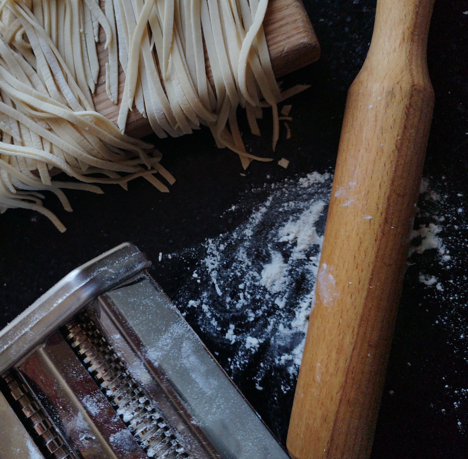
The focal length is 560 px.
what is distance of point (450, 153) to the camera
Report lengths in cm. ~32 centimeters
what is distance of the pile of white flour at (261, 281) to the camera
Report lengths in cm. ~33 centimeters
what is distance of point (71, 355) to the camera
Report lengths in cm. ~26 centimeters
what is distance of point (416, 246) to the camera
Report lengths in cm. ~33 centimeters
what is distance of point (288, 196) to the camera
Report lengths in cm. ~34 centimeters
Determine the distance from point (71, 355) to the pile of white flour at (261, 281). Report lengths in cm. ~12 centimeters
